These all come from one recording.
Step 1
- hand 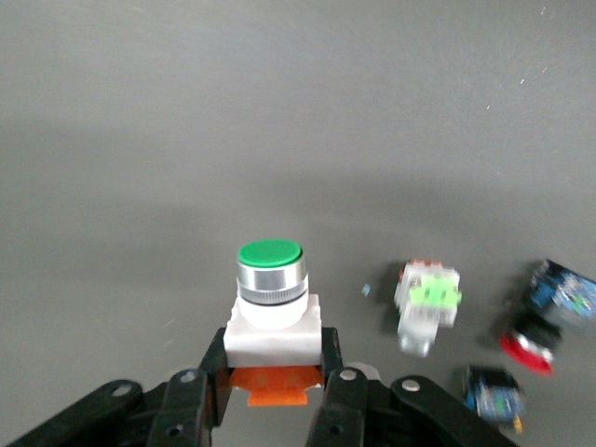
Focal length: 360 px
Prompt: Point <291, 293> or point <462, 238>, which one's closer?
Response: point <291, 293>

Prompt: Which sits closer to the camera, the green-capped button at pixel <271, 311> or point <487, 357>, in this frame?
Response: green-capped button at pixel <271, 311>

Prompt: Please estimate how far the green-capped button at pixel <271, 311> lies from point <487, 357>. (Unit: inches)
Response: 9.6

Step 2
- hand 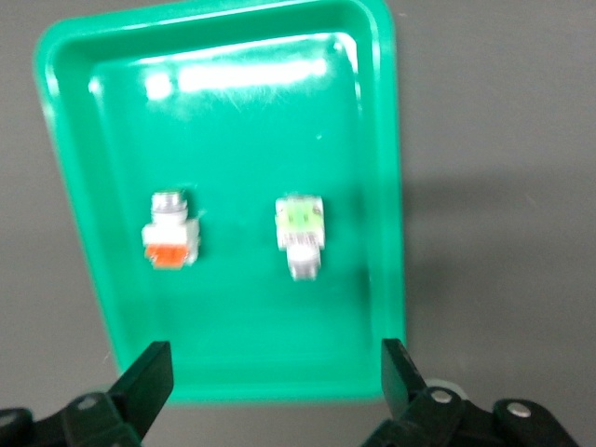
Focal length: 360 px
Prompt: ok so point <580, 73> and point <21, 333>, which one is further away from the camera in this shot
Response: point <21, 333>

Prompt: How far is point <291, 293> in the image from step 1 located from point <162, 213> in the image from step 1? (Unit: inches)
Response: 6.3

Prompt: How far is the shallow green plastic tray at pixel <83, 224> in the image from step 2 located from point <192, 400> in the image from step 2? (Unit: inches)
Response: 7.4

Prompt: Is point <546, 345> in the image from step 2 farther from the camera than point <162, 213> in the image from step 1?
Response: Yes.

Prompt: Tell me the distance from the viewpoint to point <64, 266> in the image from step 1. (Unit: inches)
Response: 10.8

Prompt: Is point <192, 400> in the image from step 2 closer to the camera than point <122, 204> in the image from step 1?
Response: No.

